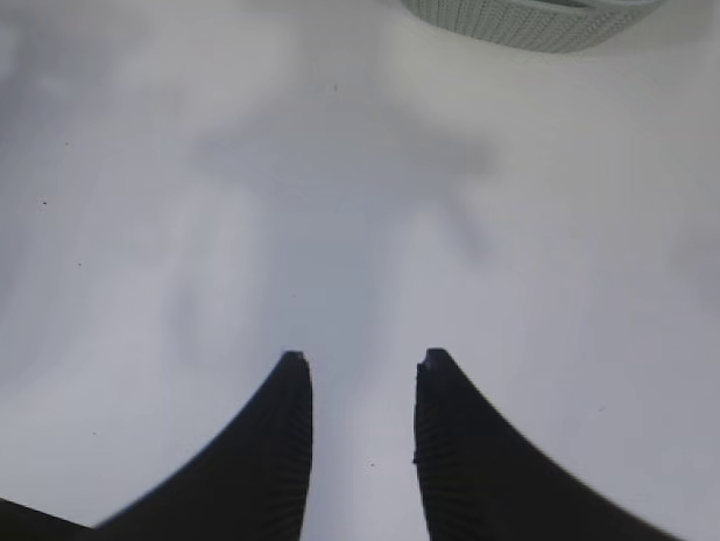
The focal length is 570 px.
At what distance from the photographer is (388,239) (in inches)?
12.90

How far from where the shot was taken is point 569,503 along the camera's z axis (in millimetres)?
68

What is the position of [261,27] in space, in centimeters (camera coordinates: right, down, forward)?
(-5.8, -14.4, 33.5)

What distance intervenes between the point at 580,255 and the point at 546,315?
0.04 m

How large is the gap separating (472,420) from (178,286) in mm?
273

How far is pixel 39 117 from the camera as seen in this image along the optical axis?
33.9cm

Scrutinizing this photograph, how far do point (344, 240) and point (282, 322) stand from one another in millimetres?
59

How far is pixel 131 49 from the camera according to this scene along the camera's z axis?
338 millimetres

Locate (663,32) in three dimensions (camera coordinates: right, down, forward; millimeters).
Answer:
(174, -137, 323)

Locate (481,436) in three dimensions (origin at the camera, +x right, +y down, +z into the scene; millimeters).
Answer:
(18, 24, 84)

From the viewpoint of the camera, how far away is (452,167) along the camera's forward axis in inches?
12.89

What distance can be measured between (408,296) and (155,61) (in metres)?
0.20

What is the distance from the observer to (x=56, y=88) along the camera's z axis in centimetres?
33.9

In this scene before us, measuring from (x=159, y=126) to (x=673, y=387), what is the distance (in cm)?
32.7

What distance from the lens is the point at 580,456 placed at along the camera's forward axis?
0.32m

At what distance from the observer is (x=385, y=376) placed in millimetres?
326

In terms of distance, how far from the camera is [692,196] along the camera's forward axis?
0.32 m
